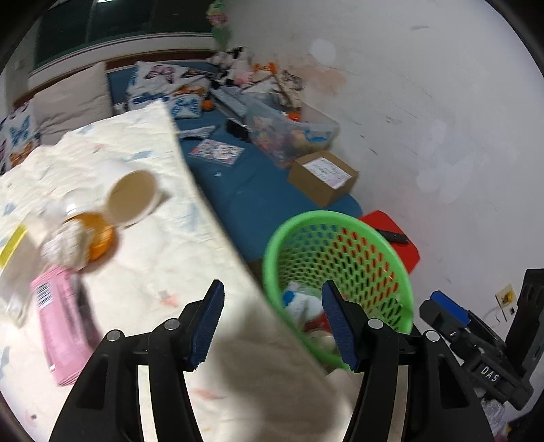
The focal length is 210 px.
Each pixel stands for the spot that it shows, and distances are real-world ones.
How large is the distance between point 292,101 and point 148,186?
100.4cm

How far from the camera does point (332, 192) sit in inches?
29.38

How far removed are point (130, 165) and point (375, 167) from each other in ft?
2.935

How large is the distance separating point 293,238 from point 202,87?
1.397 meters

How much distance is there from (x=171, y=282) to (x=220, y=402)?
0.123m

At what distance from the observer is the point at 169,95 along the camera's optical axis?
3.398 feet

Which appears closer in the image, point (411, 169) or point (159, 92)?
point (411, 169)

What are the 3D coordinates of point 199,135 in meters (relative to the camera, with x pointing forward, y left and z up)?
(0.954, 0.368, 0.495)

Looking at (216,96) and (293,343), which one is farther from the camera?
(216,96)

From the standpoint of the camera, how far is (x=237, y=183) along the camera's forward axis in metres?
0.777

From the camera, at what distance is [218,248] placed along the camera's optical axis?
8.91 inches

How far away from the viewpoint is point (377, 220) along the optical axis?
709 millimetres

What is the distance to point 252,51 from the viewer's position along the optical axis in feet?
3.650

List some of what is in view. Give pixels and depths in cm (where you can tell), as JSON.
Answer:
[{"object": "basket", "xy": [340, 218], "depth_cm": 37.2}, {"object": "crumpled tissue", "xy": [66, 247]}, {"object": "paper cup", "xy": [131, 201], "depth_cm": 20.0}, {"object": "orange dish", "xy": [99, 238], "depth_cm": 16.7}, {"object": "pink packet", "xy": [60, 323]}]

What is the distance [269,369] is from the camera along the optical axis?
0.159 metres

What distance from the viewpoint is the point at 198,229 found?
23.3 centimetres

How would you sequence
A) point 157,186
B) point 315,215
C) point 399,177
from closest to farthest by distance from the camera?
point 157,186, point 315,215, point 399,177

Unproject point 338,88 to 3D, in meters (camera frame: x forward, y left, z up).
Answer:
(0.795, -0.324, 0.686)
